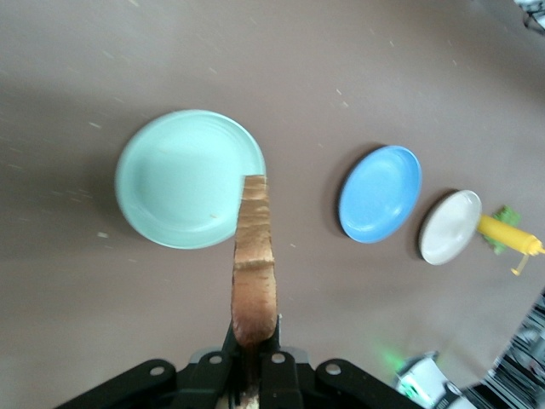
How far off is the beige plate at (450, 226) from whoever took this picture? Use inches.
32.5 inches.
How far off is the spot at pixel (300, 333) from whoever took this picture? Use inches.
29.0 inches.
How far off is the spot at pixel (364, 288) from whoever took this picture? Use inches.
30.5 inches.
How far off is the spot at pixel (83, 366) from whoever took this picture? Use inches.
20.3 inches.
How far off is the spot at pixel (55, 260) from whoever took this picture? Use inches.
16.9 inches.
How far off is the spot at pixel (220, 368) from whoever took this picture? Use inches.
4.4 inches.
